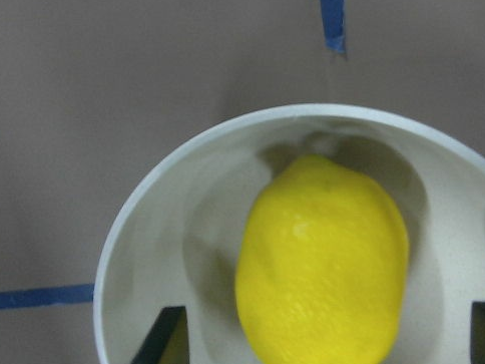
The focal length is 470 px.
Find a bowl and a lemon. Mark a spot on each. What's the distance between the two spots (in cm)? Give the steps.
Bowl: at (170, 198), depth ≈ 16.3 cm
Lemon: at (321, 273), depth ≈ 15.1 cm
Gap across the image ≈ 5.7 cm
Depth gap = 16.3 - 15.1 = 1.2 cm
Total distance = √(gap across the image² + depth gap²) = √(5.7² + 1.2²) = 5.8 cm
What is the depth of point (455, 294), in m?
0.20
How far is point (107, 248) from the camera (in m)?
0.15
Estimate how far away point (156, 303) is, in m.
0.18
